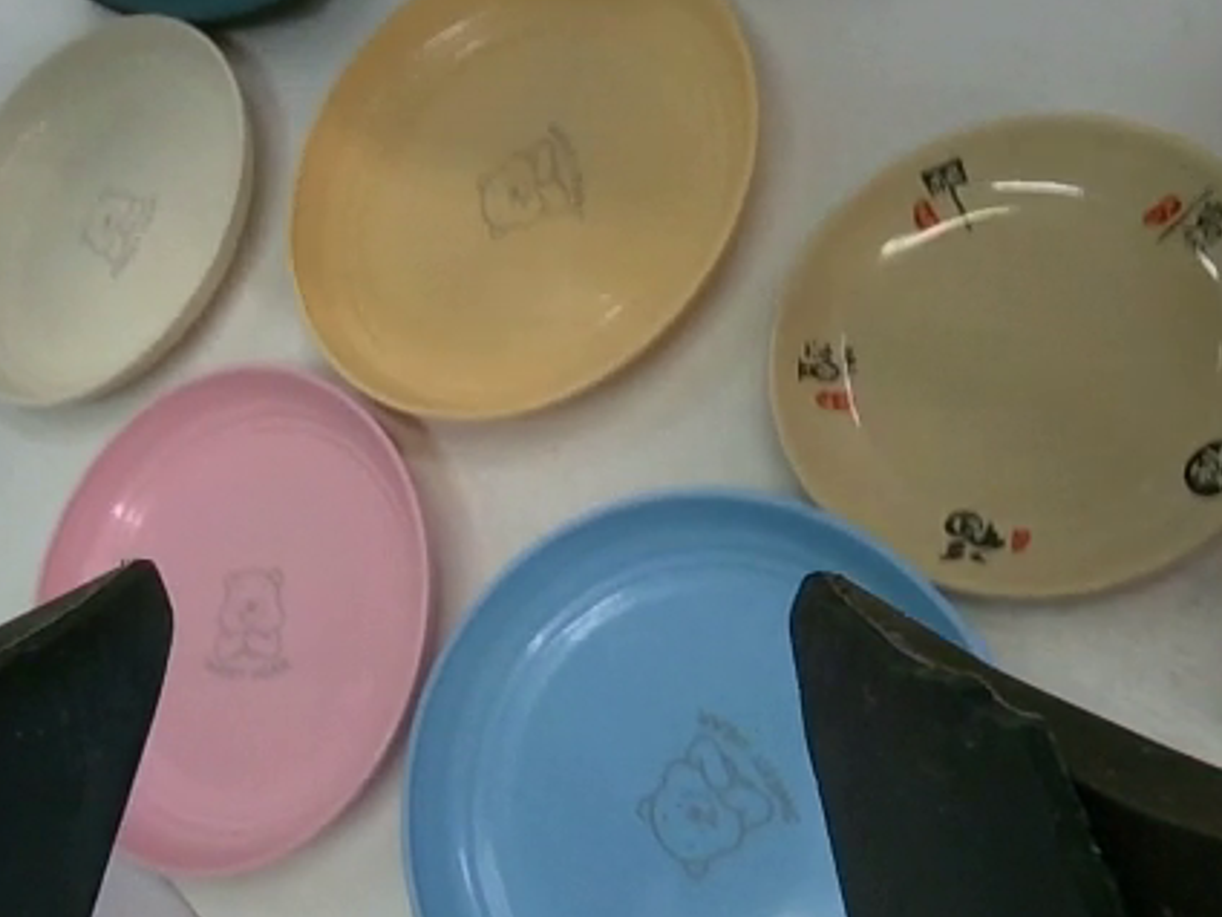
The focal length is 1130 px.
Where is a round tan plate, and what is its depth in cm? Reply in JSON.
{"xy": [1038, 370], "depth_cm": 34.4}
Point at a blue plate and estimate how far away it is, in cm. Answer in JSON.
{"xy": [623, 880], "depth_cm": 36.4}
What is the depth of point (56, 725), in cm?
11.4
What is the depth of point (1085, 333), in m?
0.341
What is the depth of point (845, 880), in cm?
12.6
